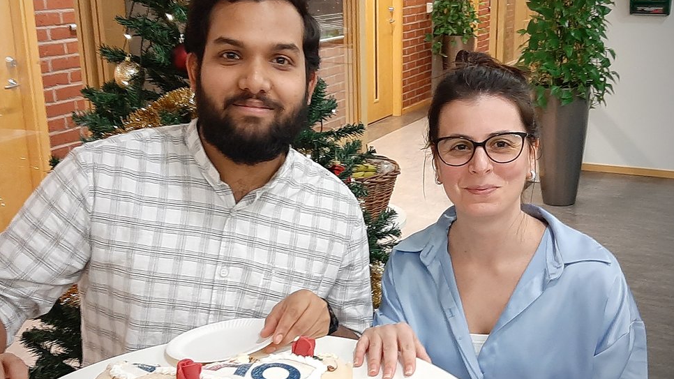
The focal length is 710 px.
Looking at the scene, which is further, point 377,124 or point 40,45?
point 377,124

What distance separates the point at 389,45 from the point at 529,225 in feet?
21.7

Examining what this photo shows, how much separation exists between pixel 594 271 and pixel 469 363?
29cm

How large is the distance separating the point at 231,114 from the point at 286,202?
22 cm

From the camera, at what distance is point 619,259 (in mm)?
4140

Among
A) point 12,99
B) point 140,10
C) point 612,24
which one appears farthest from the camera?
point 612,24

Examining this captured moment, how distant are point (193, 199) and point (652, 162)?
5.10m

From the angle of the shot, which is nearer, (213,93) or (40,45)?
(213,93)

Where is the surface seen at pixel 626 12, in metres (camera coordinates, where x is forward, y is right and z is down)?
(5.52, 2.20, -1.35)

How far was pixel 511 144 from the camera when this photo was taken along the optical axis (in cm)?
133

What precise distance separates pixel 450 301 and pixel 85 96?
1.16m

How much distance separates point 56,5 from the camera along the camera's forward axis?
3.67 metres

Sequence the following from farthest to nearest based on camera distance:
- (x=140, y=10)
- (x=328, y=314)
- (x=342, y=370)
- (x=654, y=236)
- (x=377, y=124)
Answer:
(x=377, y=124), (x=654, y=236), (x=140, y=10), (x=328, y=314), (x=342, y=370)

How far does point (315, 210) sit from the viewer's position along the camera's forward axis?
1517 millimetres

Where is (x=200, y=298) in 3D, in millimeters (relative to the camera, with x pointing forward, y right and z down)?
(1420, -277, 221)

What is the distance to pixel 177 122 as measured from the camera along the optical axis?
184 centimetres

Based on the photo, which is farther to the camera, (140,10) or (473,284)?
(140,10)

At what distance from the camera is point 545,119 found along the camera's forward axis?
4.92 m

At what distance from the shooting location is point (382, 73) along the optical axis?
25.5ft

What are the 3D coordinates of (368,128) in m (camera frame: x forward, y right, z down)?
(7.36, 0.33, -0.64)

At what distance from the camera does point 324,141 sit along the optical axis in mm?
1990

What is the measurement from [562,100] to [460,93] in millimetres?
3614

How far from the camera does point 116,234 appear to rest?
1.42 metres
